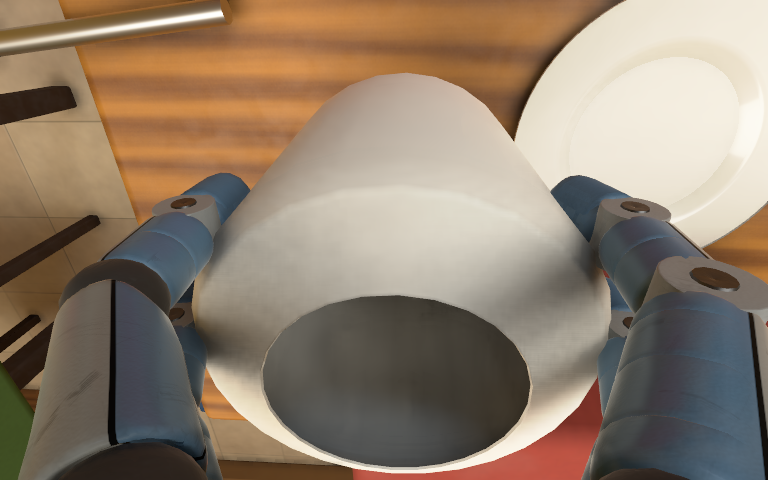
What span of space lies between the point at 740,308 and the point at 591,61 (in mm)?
283

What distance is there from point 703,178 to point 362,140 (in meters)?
0.362

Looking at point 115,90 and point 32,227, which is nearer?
point 115,90

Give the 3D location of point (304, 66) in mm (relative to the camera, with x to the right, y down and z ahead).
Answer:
(-65, -141, 314)

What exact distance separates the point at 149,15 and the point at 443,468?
341 millimetres

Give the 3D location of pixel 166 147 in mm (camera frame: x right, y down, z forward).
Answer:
(-200, -85, 355)

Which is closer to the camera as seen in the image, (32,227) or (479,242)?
(479,242)

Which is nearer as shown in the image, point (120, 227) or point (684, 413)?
point (684, 413)

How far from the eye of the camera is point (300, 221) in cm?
9.4

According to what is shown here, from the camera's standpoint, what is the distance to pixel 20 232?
1352 millimetres

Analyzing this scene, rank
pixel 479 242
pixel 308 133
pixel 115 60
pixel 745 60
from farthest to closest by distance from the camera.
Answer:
pixel 115 60, pixel 745 60, pixel 308 133, pixel 479 242

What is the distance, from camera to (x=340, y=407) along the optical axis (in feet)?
0.587

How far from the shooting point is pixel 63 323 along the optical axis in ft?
0.209

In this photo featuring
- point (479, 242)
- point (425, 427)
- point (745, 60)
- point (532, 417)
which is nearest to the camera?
point (479, 242)

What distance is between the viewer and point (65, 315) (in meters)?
0.065

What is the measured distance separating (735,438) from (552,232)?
58 mm

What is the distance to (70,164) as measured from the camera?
1.217 meters

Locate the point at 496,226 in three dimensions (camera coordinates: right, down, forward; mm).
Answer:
(27, -3, 92)

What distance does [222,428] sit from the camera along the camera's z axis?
1.815 meters

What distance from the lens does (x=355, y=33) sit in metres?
0.301

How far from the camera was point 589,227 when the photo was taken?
0.107m

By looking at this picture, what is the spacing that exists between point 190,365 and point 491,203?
0.092m

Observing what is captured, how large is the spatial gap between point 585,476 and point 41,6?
1.473m
